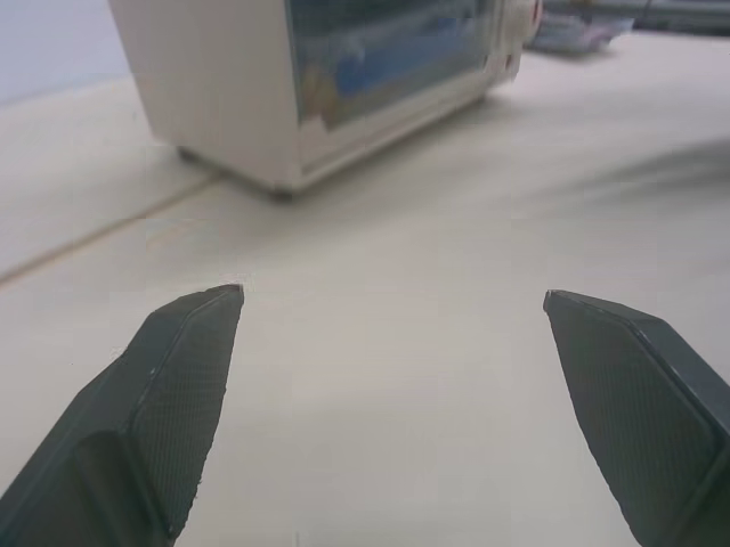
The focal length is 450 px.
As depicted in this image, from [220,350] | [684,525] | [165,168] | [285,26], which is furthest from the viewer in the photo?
[165,168]

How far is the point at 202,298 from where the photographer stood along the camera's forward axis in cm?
8.7

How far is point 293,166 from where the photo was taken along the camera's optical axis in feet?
0.942

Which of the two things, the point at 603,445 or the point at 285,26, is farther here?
the point at 285,26

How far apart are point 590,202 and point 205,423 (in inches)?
10.62

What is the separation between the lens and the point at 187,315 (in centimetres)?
7.5

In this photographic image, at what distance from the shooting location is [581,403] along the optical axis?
0.087 metres

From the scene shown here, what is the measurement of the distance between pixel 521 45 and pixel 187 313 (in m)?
0.455

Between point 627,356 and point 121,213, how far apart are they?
31.8 cm

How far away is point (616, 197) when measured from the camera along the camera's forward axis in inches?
11.00

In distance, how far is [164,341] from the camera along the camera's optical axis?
0.069 m

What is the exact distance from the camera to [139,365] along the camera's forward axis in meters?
0.065

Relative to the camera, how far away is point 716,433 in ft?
0.186

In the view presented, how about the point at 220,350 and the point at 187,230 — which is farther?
the point at 187,230

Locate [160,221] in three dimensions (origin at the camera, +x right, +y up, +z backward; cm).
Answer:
(-13.4, 3.5, -29.4)

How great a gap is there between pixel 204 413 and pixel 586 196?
276 millimetres

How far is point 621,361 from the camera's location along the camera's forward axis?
0.244 feet

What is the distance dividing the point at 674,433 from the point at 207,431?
0.240 ft

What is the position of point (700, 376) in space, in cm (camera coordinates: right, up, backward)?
(4.8, -1.5, -6.3)

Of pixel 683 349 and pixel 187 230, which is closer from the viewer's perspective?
pixel 683 349

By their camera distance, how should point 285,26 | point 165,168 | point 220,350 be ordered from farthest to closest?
point 165,168
point 285,26
point 220,350

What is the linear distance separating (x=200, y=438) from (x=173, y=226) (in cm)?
24.2

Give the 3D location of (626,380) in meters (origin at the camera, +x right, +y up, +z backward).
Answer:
(0.043, -0.017, -0.073)
